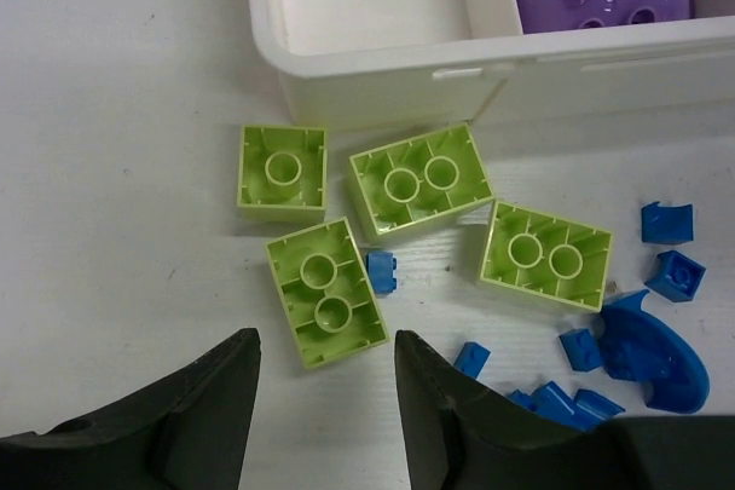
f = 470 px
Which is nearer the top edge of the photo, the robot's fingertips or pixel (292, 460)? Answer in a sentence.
The robot's fingertips are closer to the top edge than pixel (292, 460).
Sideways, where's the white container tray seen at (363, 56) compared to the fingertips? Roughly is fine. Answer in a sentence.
It comes to 1cm to the right.
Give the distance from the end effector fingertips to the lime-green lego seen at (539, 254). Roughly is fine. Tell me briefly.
About 8cm straight-line.
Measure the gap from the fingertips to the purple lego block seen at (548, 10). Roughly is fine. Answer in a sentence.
That's about 13cm.
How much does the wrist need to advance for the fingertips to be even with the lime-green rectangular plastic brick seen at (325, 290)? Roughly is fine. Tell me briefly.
2cm.
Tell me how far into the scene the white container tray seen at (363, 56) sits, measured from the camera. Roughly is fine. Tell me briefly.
14cm, roughly.
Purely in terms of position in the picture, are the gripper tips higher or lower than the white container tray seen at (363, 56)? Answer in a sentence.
The gripper tips are lower in the picture.
